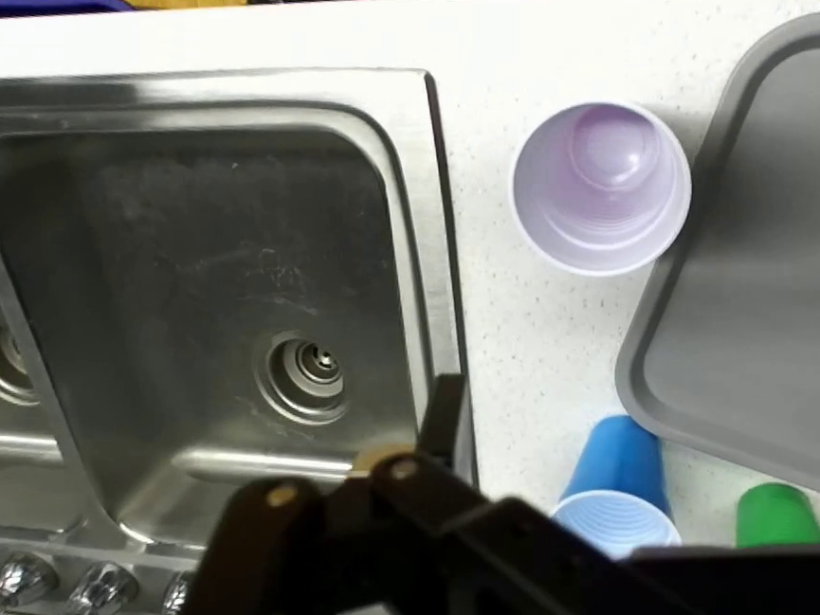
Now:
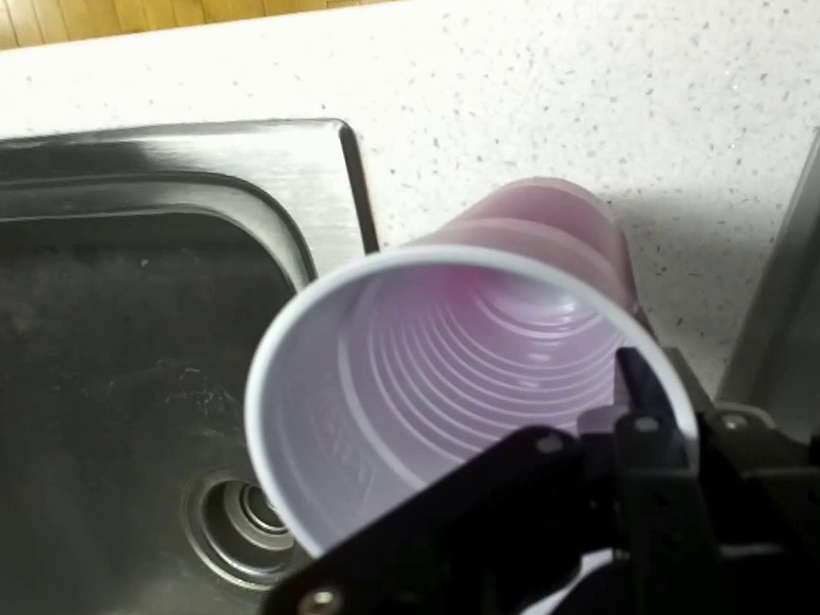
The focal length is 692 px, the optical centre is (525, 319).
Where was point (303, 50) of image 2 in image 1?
[403, 23]
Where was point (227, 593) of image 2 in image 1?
[288, 428]
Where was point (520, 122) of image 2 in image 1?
[544, 77]
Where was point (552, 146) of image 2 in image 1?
[563, 93]
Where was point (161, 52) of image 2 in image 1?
[302, 18]
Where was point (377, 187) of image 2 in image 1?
[447, 115]
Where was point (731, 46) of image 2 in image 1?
[676, 36]
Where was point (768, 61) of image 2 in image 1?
[697, 46]
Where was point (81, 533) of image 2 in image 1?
[171, 380]
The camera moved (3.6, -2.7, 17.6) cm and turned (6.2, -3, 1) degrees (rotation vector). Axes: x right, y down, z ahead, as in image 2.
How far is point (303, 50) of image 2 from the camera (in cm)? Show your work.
Match in image 1: (403, 23)
Lens distortion: small
Without the rotation = (403, 23) rotated by (-6.2, 3, -1) degrees = (440, 112)
Shift in x = 440 - 303 = 137 px
Pixels from centre = 440 - 525 = -85 px
Depth = (focal length · move right - pixels from centre · move ahead) / shift = (692 · 3.6 - (-85) · 17.6) / 137 = (2491.2 - (-1496)) / 137 = 3987.2 / 137 = 29.1 cm
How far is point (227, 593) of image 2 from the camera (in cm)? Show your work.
Match in image 1: (288, 428)
Lens distortion: small
Without the rotation = (288, 428) rotated by (-6.2, 3, -1) degrees = (325, 508)
Shift in x = 325 - 227 = 98 px
Pixels from centre = 325 - 525 = -200 px
Depth = (focal length · move right - pixels from centre · move ahead) / shift = (692 · 3.6 - (-200) · 17.6) / 98 = (2491.2 - (-3520)) / 98 = 6011.2 / 98 = 61.3 cm
